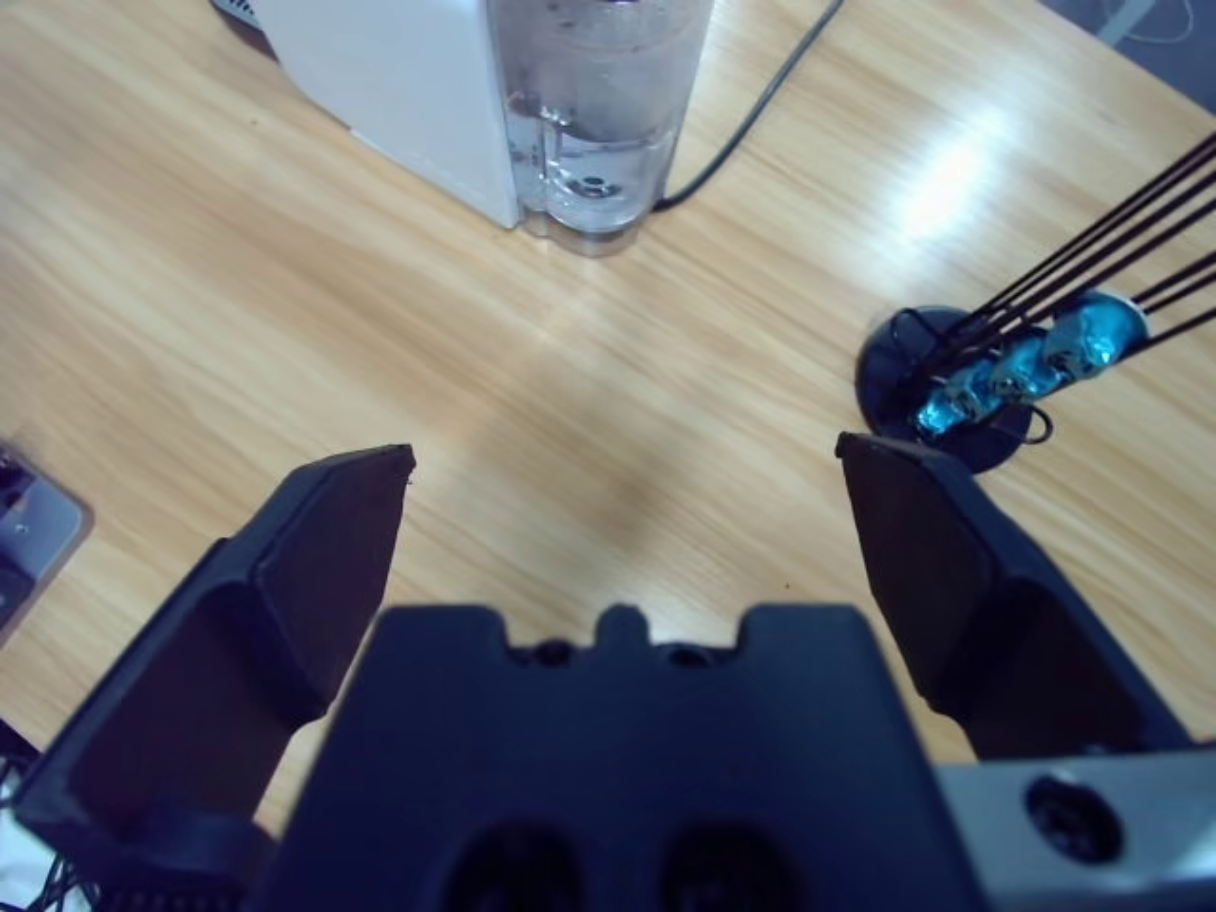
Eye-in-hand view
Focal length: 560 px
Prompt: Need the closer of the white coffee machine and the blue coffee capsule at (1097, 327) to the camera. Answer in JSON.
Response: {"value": "blue coffee capsule"}

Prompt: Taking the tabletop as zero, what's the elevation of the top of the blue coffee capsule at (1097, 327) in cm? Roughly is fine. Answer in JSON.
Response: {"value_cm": 14}

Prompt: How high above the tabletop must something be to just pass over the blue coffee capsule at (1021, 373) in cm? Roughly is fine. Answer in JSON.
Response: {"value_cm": 11}

